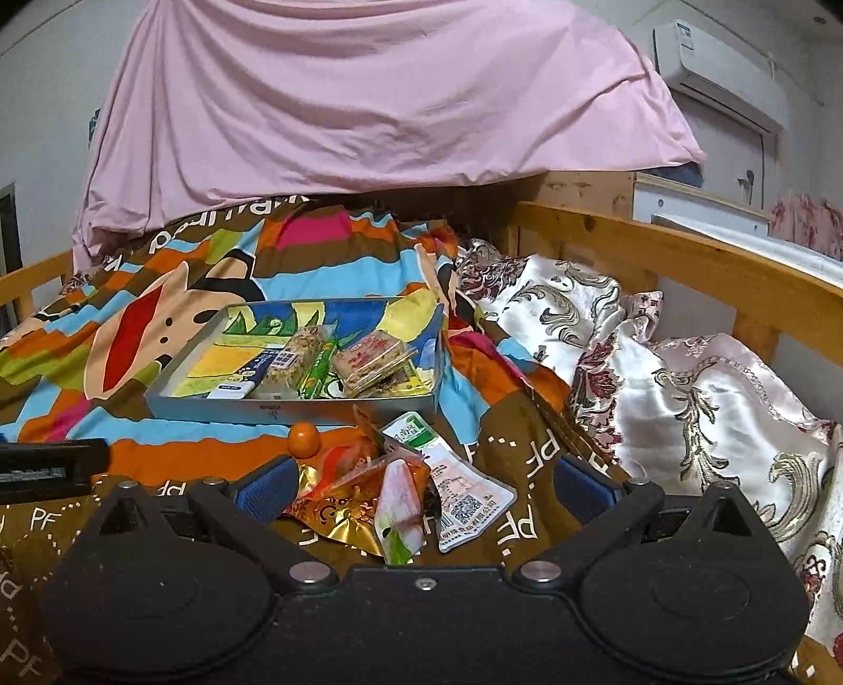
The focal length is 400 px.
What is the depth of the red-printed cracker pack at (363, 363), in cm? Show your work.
True span ≈ 7.8 cm
Edges: (339, 378), (404, 341)
Apparent span = √((404 - 339)² + (378 - 341)²) = 75 px
Distance = focal length × true span / apparent span = 400 × 7.8 / 75 = 41.6 cm
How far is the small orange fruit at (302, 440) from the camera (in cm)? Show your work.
True span ≈ 3.2 cm
Edges: (287, 440), (321, 440)
Apparent span = 321 - 287 = 34 px
Distance = focal length × true span / apparent span = 400 × 3.2 / 34 = 37.6 cm
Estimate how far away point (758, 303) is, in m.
0.255
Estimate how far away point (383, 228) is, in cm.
75.7
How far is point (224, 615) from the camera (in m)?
0.041
